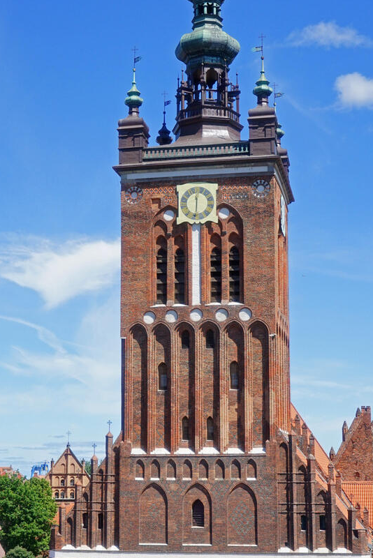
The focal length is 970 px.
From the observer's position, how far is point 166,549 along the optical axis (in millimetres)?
47579

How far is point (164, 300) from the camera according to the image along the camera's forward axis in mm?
50950

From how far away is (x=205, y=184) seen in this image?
167 ft

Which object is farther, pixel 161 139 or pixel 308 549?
pixel 161 139

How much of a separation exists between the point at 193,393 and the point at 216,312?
434 centimetres

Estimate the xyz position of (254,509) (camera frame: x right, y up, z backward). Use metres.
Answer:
(3.33, -11.28, -47.23)

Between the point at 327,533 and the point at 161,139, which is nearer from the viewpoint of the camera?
the point at 327,533

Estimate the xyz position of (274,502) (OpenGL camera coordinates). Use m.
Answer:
(4.26, -10.88, -47.00)

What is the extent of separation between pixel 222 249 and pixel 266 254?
236 cm

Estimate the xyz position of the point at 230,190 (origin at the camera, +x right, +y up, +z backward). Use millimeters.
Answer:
(2268, 4589, -50666)

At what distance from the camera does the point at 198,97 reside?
179ft

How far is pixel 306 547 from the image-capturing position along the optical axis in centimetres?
4627

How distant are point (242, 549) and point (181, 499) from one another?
3835 millimetres

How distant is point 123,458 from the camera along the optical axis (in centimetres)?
4902

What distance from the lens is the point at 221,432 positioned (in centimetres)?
4832

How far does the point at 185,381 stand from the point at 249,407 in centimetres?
362

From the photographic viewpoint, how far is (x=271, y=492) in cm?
4717

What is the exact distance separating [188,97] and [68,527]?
24.3 metres

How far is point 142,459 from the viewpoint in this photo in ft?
161

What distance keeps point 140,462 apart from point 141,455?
36 cm
